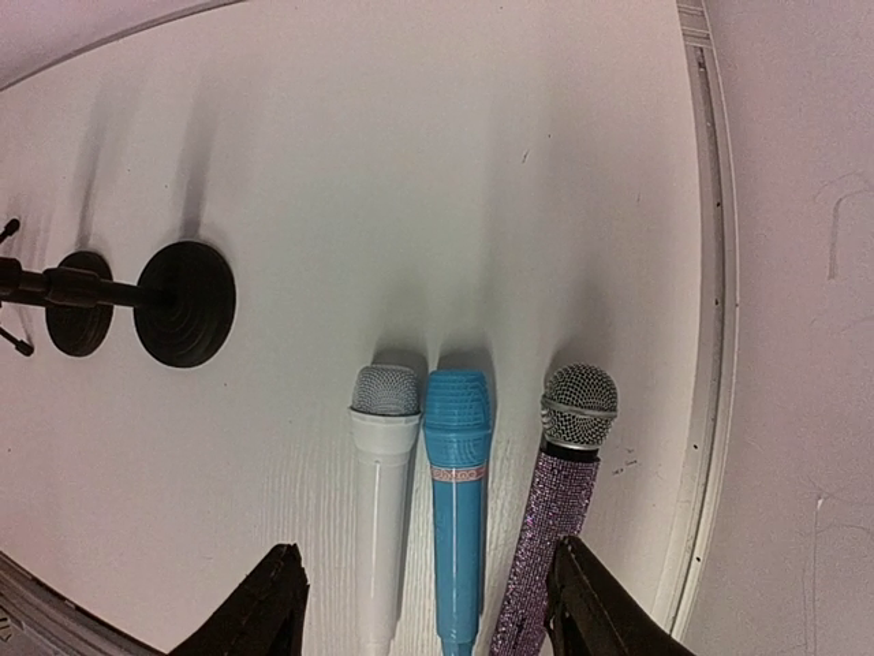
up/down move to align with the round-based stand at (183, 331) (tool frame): 0.072m down.
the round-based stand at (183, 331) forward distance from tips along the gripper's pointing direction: 0.260m.
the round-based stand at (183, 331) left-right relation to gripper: Left.
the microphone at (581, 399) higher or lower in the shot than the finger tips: Higher.
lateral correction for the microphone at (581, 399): Right.
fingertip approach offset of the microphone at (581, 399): 0.162m.
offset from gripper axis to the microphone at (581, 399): 0.095m right, then 0.070m down.
